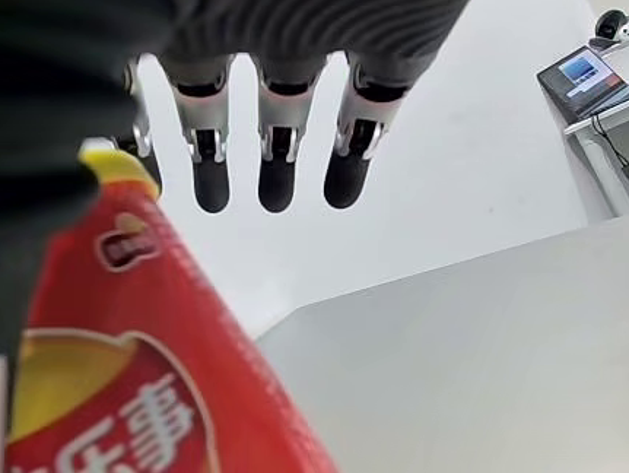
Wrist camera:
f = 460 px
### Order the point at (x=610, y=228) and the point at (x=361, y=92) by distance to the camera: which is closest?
point at (x=361, y=92)

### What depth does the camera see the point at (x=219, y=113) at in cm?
14.0

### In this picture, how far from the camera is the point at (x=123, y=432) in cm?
7.2

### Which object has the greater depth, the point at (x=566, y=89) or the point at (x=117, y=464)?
point at (x=566, y=89)

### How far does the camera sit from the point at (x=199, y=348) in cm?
7.8

